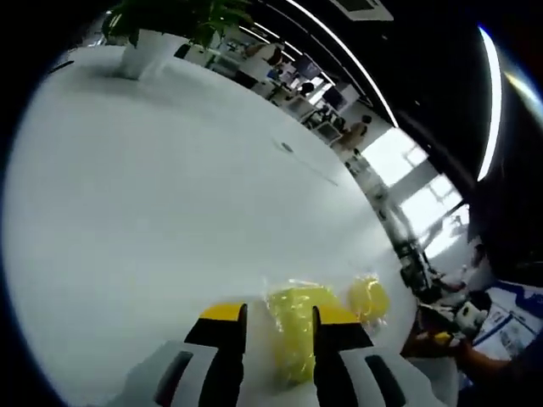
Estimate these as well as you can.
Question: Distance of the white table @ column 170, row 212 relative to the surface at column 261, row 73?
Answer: 102.3in

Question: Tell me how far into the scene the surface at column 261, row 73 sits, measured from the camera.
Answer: 70.9in

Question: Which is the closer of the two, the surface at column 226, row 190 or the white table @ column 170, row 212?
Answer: the white table @ column 170, row 212

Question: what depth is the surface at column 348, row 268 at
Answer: 12.6in

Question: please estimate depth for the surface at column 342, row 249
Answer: 13.6in

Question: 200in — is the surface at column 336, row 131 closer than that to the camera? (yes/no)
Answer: yes

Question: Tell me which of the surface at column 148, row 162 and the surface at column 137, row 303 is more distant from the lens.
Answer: the surface at column 148, row 162

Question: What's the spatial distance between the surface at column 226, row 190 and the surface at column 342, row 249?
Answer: 9.8in

